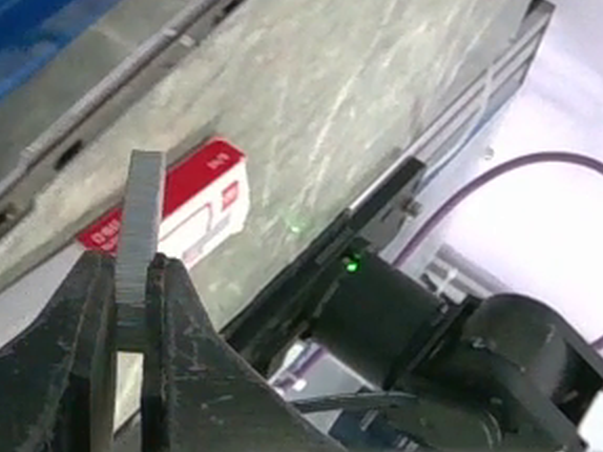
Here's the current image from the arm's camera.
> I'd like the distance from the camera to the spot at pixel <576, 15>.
About 26.5 inches
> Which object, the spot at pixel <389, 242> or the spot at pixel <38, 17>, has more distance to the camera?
The spot at pixel <389, 242>
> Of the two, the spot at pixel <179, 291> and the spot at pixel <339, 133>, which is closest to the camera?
The spot at pixel <179, 291>
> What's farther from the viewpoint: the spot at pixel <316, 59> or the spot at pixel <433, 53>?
The spot at pixel <433, 53>
